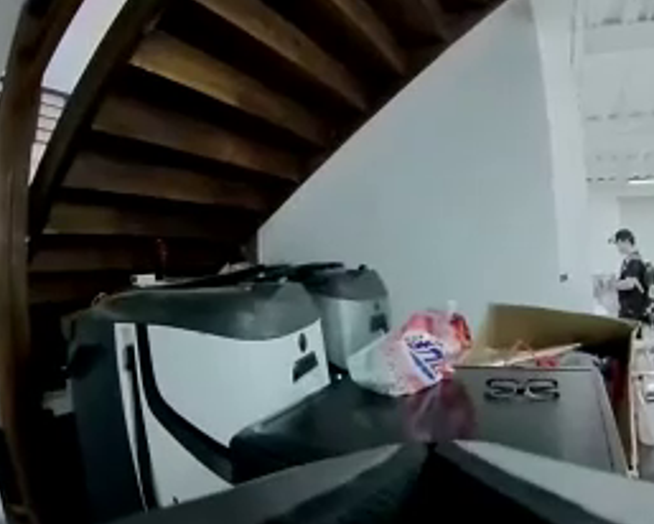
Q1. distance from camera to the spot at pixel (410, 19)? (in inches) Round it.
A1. 62 in, roughly.

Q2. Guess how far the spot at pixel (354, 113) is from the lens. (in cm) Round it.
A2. Looks like 197 cm.

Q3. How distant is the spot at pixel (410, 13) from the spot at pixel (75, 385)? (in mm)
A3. ~1878 mm

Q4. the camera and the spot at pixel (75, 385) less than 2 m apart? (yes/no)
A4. yes

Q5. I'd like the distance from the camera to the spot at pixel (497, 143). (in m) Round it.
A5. The camera is 1.70 m from the spot at pixel (497, 143).

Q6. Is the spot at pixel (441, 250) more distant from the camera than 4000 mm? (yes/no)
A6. no

